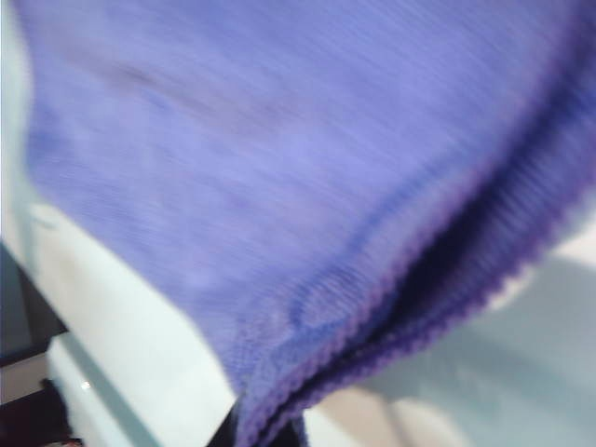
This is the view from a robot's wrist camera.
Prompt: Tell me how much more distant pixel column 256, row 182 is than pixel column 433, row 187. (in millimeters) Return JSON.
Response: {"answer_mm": 43}

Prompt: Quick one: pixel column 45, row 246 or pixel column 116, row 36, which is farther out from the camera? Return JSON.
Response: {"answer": "pixel column 45, row 246"}

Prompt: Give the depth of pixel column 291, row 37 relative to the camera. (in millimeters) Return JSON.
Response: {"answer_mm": 114}

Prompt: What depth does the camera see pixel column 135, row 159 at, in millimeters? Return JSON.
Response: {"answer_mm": 202}

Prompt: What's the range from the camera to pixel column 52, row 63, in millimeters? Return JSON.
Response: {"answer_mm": 250}

